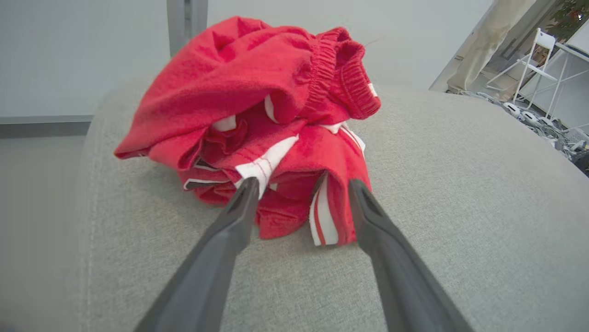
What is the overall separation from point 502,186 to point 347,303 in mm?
329

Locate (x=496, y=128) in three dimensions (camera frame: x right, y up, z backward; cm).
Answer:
(46.5, 8.4, -50.3)

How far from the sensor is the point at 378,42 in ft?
2.366

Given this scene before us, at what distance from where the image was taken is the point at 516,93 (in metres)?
2.413

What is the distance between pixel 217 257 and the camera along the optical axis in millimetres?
70

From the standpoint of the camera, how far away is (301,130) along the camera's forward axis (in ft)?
0.477

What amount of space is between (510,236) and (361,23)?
2.084 ft

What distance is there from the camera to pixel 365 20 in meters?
0.647

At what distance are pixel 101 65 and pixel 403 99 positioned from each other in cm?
65.4

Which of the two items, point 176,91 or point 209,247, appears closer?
point 209,247

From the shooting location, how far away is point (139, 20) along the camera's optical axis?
1.490ft

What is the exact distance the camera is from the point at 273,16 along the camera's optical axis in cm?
55.0

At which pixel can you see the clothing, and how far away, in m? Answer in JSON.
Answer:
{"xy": [257, 124], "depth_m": 0.137}

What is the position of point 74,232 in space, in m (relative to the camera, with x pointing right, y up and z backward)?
(-0.179, -0.054, -0.177)

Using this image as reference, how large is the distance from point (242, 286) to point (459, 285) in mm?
188

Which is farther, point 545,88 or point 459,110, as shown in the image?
point 545,88

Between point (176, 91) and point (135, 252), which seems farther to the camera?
point (135, 252)

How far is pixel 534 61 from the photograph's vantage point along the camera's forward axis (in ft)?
7.540
